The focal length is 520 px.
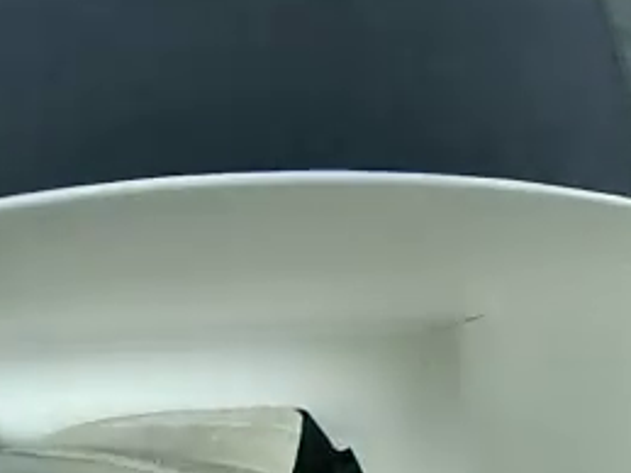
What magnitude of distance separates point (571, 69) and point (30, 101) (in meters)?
0.275

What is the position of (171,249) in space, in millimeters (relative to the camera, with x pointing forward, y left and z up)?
(88, 25, -2)

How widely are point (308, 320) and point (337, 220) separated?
0.120m

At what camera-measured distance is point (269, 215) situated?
74 millimetres

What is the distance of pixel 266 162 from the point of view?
21.6 centimetres

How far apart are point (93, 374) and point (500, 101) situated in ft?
0.714

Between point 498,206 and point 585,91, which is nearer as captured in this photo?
point 498,206

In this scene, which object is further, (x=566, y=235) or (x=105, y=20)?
(x=105, y=20)

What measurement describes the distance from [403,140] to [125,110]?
0.125 metres

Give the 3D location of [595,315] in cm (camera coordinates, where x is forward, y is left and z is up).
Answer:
(11.0, -6.7, -1.7)

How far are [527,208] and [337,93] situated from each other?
0.173 m

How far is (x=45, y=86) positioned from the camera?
22.3cm

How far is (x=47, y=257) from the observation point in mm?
81

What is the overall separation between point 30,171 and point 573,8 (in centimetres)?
30.2

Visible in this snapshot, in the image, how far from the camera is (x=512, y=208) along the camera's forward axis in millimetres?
68

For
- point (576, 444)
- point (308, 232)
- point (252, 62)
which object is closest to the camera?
point (308, 232)

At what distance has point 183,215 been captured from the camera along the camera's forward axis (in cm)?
7.1

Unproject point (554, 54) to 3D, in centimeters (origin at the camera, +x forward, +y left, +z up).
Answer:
(25.1, -12.4, 10.7)

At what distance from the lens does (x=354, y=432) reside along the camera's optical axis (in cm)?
18.4

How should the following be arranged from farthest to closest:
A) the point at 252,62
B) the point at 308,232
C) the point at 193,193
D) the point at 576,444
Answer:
1. the point at 252,62
2. the point at 576,444
3. the point at 308,232
4. the point at 193,193

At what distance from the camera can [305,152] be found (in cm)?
21.9

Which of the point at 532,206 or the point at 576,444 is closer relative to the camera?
the point at 532,206

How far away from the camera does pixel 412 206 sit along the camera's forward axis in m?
0.070
